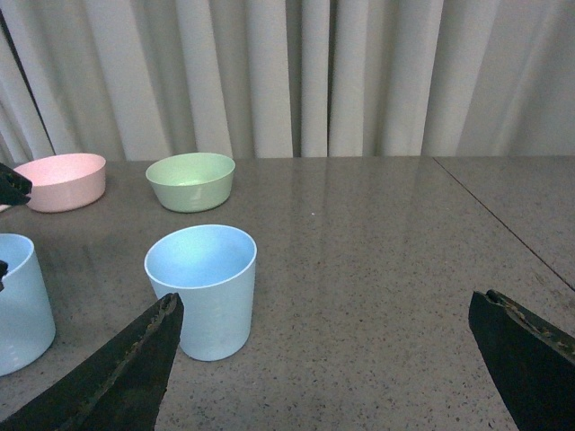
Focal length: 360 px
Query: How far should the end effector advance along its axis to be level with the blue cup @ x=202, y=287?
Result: 0.092 m
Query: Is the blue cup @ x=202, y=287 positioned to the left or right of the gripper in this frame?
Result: left
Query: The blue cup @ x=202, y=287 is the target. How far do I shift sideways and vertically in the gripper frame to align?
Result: 0.060 m to the left, 0.075 m down
